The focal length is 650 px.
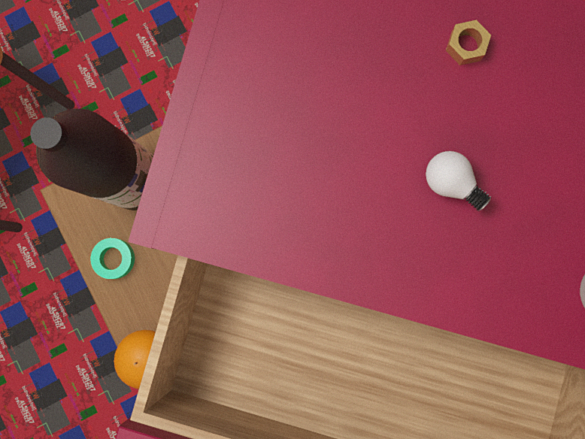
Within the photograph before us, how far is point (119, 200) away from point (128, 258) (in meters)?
0.120

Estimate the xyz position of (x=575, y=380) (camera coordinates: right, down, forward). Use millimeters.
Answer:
(242, 138, 559)

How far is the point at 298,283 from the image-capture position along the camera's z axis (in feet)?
1.510

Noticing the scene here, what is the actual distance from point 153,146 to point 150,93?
992 mm

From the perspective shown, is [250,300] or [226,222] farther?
[250,300]

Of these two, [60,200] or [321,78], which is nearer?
[321,78]

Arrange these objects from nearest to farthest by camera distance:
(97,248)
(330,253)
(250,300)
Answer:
(330,253)
(250,300)
(97,248)

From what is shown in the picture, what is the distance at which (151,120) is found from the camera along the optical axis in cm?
186.0

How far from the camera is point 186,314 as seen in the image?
56.9cm

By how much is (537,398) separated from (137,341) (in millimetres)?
495

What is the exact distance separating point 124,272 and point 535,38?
62.6 centimetres

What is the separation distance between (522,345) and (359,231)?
0.137 metres

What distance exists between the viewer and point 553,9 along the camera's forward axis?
0.469 meters

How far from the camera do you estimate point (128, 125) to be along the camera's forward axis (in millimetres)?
1861

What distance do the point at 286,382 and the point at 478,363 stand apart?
6.85 inches

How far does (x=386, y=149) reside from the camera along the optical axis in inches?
18.33

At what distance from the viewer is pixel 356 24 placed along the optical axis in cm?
47.4

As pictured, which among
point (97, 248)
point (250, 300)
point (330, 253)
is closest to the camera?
point (330, 253)

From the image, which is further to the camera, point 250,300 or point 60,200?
point 60,200

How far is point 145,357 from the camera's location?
2.745 ft

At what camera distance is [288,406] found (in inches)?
23.29

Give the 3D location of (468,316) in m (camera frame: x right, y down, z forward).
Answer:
(0.123, 0.067, 0.454)

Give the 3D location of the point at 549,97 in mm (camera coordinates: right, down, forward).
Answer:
(183, -87, 464)
